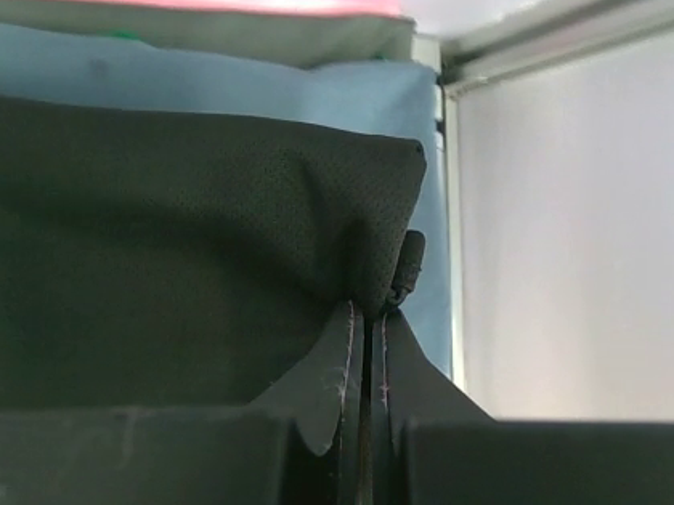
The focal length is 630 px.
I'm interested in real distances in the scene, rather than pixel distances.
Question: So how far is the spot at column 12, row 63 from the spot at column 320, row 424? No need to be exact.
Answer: Approx. 19 cm

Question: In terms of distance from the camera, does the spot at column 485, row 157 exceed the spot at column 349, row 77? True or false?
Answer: True

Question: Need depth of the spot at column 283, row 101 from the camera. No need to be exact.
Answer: Approx. 25 cm

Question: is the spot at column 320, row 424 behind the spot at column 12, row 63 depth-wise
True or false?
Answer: False

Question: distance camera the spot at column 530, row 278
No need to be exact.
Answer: Approx. 38 cm

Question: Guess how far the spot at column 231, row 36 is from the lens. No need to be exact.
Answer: Approx. 27 cm

